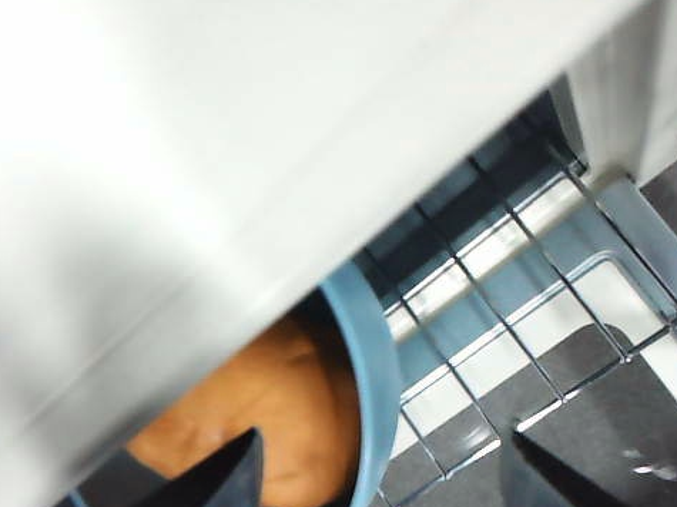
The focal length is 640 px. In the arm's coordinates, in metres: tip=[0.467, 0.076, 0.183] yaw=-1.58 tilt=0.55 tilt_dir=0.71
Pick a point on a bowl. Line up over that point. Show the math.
Bowl: at (374, 395)
Where the gripper would land: (516, 395)
Offset right in the picture ≈ -0.010 m
Offset up in the picture ≈ 0.008 m
Picture right, in the arm's axes = (cos(yaw), sin(yaw)) = (cos(-1.58), sin(-1.58)) = (-0.009, -1.000)
Picture up, in the arm's axes = (-sin(yaw), cos(yaw)) = (1.000, -0.009)
Move = offset right * picture right + offset up * picture up = -0.010 * (-0.009, -1.000) + 0.008 * (1.000, -0.009) = (0.008, 0.010) m
New position = tip + move = (0.467, 0.076) + (0.008, 0.010) = (0.475, 0.086) m
Distance to move = sqrt(0.008^2 + 0.010^2) = 0.013 m
Already lined up (within 0.02 m)? 0.013 < 0.02, so yes
